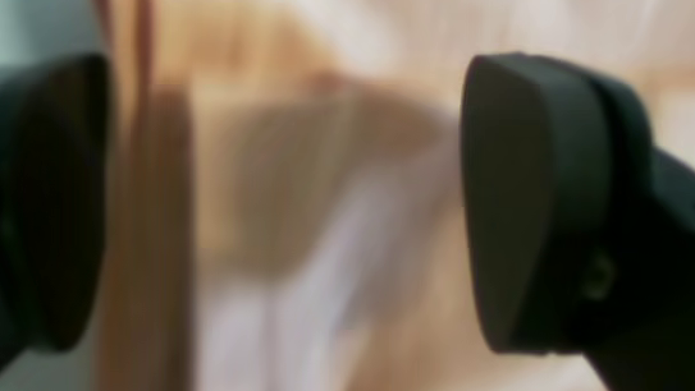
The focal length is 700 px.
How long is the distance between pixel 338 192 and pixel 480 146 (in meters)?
0.023

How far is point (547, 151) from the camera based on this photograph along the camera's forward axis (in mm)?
81

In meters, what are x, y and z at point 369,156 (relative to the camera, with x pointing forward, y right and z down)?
(0.110, 0.003, -0.006)

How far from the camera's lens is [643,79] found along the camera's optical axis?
13.9 cm

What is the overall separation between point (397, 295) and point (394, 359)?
0.035ft

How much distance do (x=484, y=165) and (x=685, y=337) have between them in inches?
1.29

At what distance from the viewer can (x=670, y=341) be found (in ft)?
0.258

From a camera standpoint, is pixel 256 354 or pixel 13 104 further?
pixel 256 354

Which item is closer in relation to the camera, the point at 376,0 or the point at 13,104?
the point at 13,104

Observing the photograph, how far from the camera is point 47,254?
0.273 feet

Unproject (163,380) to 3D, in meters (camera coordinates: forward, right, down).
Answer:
(0.108, -0.028, 0.028)

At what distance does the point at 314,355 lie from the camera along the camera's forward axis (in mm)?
112

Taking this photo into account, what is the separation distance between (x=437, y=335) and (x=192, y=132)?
55mm

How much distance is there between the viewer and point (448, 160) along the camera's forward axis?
117 millimetres

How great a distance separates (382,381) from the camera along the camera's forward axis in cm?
11.7

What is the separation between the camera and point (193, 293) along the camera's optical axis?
3.99 inches

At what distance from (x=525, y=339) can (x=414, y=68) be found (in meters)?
0.053

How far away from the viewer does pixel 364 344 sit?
0.381 ft

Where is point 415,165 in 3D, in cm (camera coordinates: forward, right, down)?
(11.4, 1.1, -0.5)
